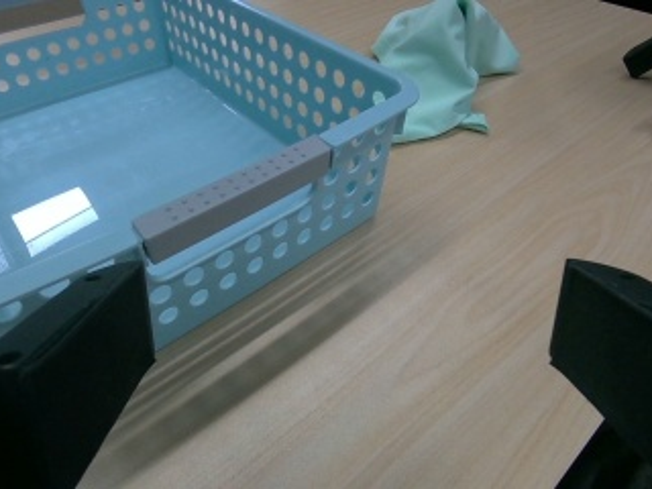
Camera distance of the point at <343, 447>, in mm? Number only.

174

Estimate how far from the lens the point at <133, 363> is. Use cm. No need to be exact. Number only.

9

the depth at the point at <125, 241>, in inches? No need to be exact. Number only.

5

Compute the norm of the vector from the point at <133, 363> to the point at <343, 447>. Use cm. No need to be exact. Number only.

11

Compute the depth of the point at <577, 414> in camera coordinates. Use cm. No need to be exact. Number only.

19

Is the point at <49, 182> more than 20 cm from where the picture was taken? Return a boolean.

True

